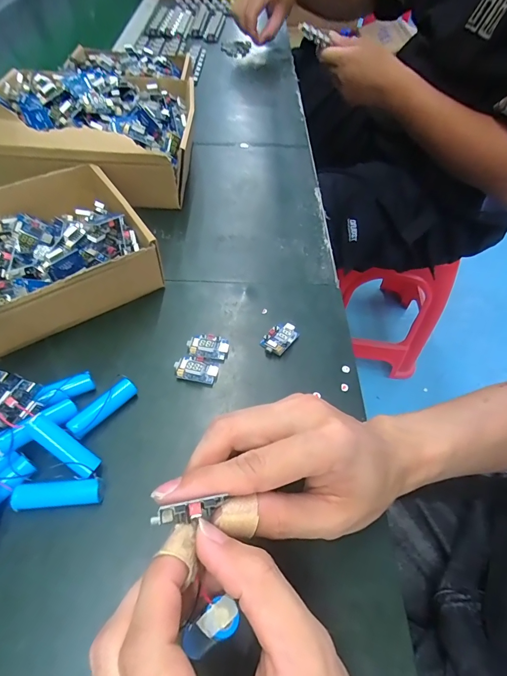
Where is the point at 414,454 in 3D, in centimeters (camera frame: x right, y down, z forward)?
(9.7, 7.0, 21.9)

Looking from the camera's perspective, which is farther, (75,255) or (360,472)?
(75,255)

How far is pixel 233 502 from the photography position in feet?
0.52

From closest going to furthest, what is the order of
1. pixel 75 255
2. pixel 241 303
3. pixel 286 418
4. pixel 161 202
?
1. pixel 286 418
2. pixel 75 255
3. pixel 241 303
4. pixel 161 202

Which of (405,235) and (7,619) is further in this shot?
(405,235)

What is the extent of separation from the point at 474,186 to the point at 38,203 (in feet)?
2.09

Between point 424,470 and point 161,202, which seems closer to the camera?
point 424,470

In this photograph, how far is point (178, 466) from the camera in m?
0.25

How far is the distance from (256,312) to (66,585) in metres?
0.23

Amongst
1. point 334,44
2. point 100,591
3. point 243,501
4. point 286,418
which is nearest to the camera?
point 243,501

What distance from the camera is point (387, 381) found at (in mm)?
1155

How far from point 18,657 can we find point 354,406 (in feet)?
0.80

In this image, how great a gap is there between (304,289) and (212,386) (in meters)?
0.13

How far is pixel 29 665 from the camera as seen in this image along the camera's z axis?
0.596ft

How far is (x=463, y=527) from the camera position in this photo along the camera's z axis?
0.37 metres

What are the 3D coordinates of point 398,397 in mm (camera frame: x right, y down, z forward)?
(453, 187, 1131)

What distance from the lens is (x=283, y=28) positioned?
0.77 meters

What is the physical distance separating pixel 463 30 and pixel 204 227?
1.645 ft

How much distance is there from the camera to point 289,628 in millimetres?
129

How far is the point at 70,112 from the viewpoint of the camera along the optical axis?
37.4cm

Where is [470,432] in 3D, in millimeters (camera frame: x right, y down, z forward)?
(145, 63, 244)

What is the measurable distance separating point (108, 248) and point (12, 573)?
0.750 ft

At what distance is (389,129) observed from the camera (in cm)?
66.7
